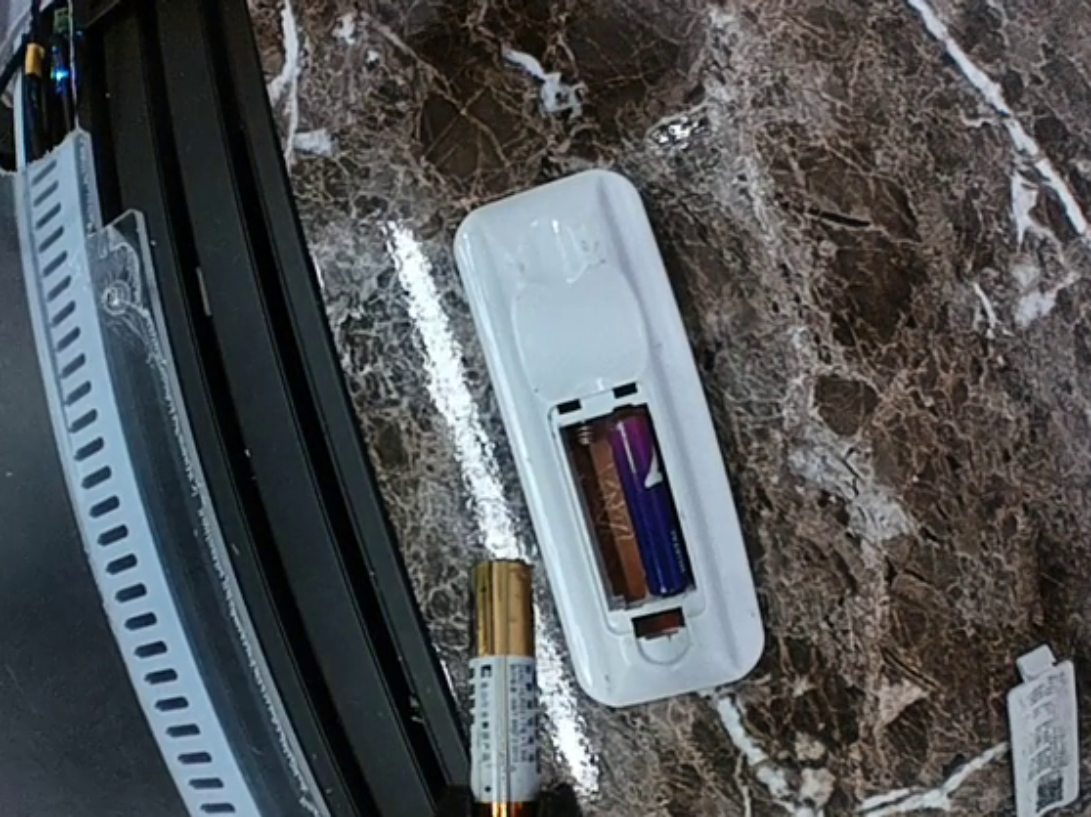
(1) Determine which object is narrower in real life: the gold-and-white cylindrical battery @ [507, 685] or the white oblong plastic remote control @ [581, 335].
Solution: gold-and-white cylindrical battery
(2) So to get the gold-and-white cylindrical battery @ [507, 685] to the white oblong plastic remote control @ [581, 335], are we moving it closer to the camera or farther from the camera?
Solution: farther
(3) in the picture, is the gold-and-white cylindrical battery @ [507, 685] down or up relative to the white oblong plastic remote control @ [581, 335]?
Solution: down
